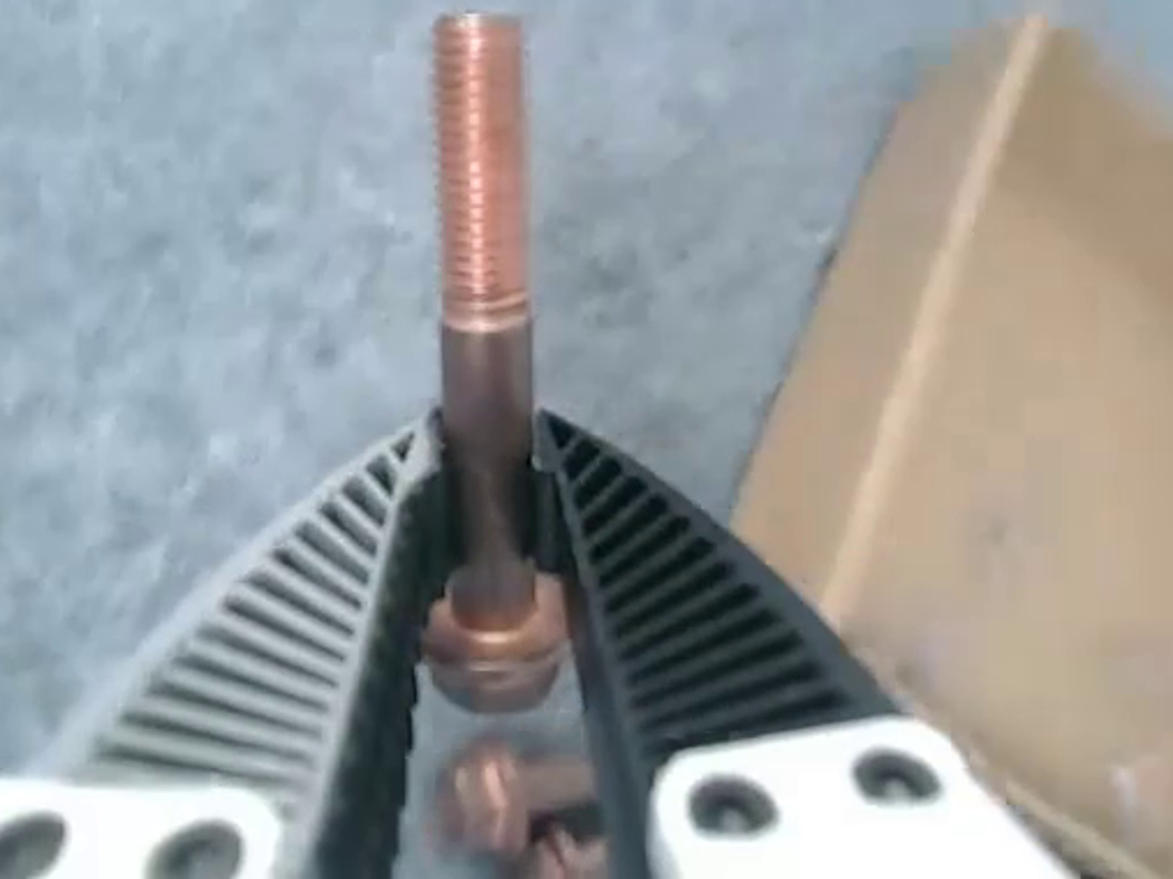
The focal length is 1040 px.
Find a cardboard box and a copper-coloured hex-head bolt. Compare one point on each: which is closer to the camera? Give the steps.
Cardboard box: at (1035, 468), depth: about 24.2 cm
Copper-coloured hex-head bolt: at (491, 796), depth: about 16.6 cm
Depths: 16.6 < 24.2
Closer to the camera: copper-coloured hex-head bolt
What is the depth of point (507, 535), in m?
0.12
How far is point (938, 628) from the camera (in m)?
0.22
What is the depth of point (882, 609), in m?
0.21
